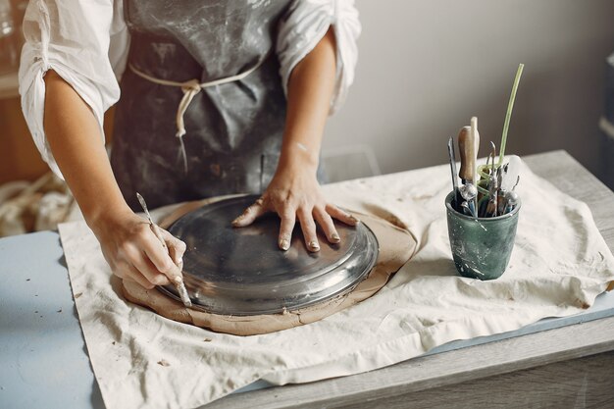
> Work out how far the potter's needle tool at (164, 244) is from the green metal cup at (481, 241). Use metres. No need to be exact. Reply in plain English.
As the crow flies, the potter's needle tool at (164, 244) to the green metal cup at (481, 241) is 0.4 metres.
